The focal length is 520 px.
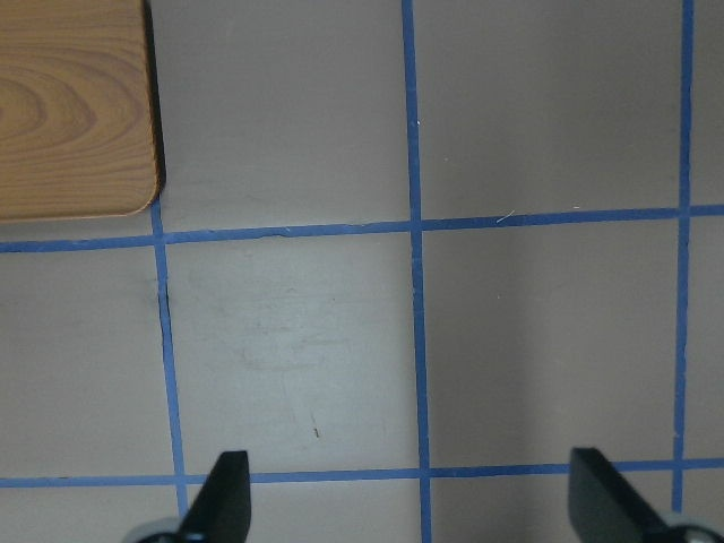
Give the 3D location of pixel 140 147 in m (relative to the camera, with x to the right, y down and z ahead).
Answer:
(-0.207, -0.112, 0.478)

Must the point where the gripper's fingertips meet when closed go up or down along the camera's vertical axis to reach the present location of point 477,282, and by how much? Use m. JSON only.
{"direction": "up", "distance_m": 0.048}

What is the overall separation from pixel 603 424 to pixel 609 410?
0.050 ft

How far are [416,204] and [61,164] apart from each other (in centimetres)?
33.0

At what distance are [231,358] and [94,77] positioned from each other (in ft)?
0.938

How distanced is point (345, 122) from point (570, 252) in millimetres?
237

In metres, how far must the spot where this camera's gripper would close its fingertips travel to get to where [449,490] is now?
0.387

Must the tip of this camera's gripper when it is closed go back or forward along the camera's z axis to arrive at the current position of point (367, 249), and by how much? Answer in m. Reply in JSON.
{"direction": "forward", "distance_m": 0.324}

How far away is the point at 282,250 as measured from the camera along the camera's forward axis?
0.488m

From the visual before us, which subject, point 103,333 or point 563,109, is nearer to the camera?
point 563,109

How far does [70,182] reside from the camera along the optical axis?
1.590 feet

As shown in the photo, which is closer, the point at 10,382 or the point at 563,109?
the point at 563,109

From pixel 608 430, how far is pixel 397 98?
0.366 metres

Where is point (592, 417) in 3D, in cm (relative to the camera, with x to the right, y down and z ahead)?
(21.3, 14.0, 49.4)

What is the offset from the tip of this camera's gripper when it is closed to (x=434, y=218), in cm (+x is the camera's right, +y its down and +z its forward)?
(5.0, -10.6, 31.9)

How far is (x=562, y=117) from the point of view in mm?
465

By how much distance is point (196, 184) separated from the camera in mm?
484

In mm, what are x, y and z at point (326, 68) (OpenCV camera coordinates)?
(-36, -181, 468)

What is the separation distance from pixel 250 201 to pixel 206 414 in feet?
0.691

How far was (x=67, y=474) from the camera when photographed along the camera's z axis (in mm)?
521

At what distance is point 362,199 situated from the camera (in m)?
0.480

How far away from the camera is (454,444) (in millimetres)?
502

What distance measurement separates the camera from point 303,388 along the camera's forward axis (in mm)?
502

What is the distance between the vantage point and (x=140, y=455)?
51.6 centimetres
